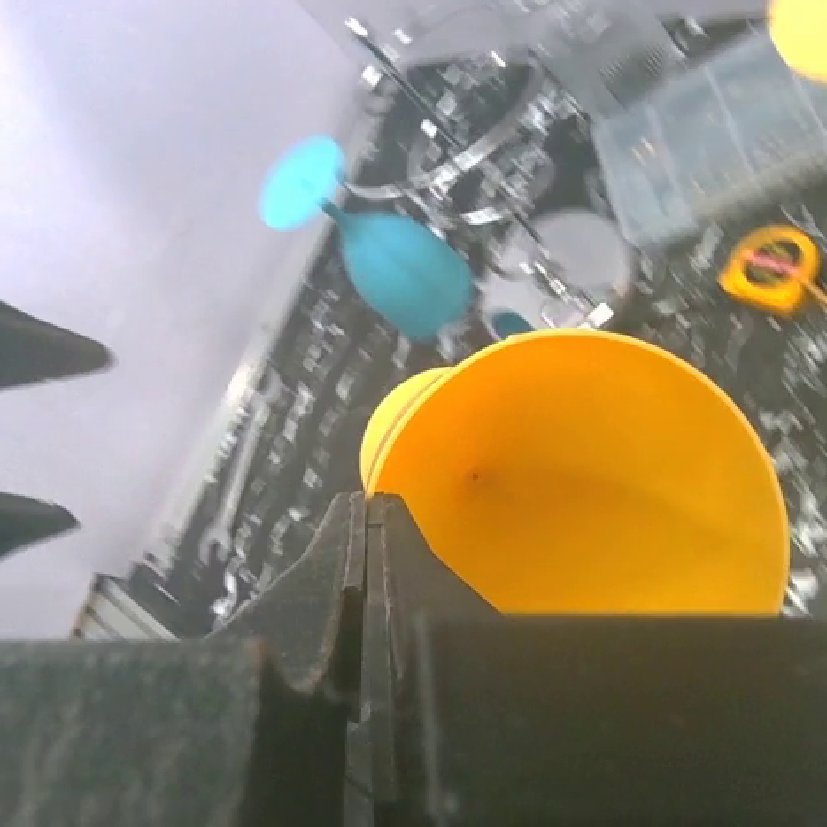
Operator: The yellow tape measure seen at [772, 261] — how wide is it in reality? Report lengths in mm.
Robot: 55
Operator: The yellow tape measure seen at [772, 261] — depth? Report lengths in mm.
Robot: 543
